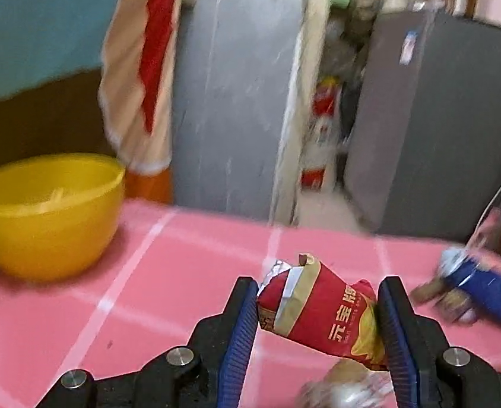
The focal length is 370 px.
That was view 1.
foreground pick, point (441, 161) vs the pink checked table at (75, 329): The pink checked table at (75, 329).
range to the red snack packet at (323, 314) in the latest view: 9.7 cm.
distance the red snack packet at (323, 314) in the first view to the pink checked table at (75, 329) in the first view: 18.2 cm.
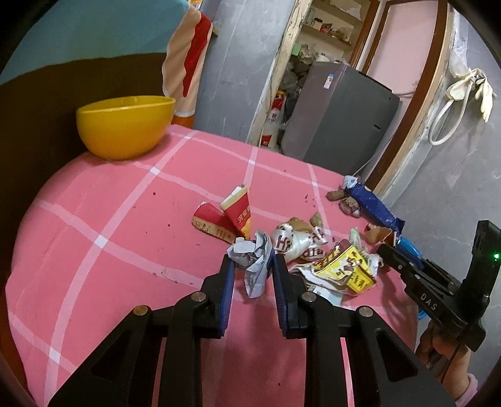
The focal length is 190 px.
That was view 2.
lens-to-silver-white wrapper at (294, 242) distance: 15.2 cm.
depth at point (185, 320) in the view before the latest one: 23.9 cm.
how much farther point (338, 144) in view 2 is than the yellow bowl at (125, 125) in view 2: 90.0 cm.
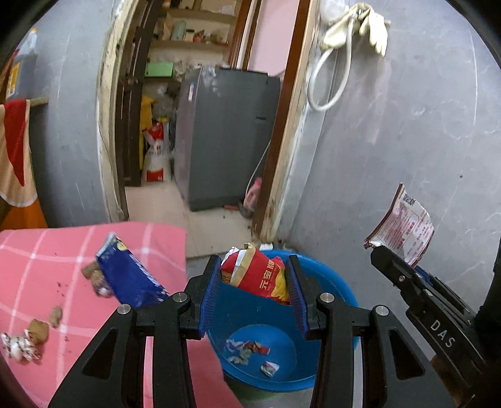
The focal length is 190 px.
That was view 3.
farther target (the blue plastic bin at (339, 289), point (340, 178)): Point (340, 178).
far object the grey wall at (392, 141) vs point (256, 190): Point (256, 190).
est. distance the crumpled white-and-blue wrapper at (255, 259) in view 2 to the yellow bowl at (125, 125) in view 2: 17.5 cm.
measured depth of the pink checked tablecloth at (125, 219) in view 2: 13.7 cm.
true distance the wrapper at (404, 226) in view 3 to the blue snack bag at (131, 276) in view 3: 24.0 cm.
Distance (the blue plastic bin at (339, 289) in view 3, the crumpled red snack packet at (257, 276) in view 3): 28.5 cm.
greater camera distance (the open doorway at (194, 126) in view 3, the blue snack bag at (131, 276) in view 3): The open doorway.
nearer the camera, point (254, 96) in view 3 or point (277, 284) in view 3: Point (277, 284) in view 3.
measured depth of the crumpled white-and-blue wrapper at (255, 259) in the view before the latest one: 11.8 cm.
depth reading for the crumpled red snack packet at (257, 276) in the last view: 10.0 cm.
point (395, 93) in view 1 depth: 110.8 cm.
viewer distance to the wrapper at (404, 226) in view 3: 11.6 cm.
